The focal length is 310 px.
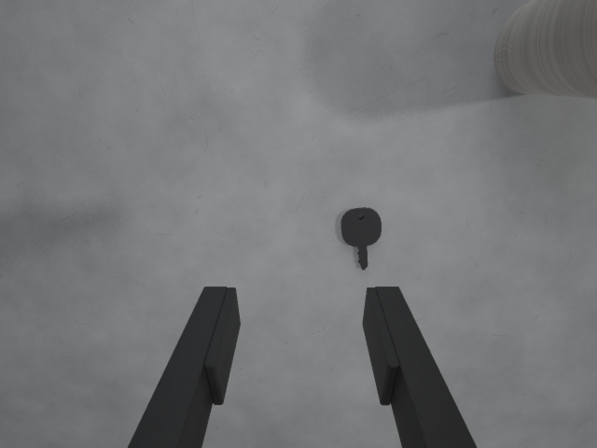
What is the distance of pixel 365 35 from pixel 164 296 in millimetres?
226

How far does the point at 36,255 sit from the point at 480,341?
0.346 metres

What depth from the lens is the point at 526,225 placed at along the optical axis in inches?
8.60

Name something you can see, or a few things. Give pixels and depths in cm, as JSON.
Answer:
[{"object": "key", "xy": [361, 231], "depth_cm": 21.8}]

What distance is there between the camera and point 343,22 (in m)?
0.182

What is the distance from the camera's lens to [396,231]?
222 mm

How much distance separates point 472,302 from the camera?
23.9cm

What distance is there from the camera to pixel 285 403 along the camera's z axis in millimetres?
274

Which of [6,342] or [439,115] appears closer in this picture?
[439,115]

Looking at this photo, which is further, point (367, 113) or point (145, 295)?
point (145, 295)

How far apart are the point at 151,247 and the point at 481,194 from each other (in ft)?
0.769

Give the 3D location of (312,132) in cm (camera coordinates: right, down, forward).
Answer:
(0.9, -5.9, 20.2)

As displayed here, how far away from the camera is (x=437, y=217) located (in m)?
0.218

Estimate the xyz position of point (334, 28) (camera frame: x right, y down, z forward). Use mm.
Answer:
(21, -114, 183)

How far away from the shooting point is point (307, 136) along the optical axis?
0.203 metres

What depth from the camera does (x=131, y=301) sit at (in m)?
0.244

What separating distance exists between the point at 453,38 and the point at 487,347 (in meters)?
0.226

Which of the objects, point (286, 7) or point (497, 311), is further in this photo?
point (497, 311)
